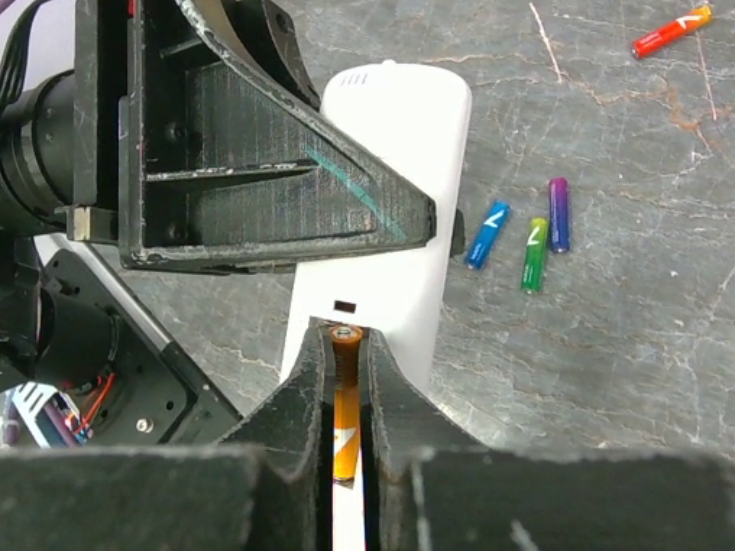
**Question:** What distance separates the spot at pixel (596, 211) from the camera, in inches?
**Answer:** 12.6

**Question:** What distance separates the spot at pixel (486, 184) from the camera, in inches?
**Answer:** 13.8

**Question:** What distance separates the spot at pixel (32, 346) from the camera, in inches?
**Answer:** 12.4

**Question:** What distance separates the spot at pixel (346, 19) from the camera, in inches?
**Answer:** 17.3

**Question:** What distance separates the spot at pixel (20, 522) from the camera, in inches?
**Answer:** 1.2

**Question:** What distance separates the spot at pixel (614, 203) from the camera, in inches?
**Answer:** 12.5

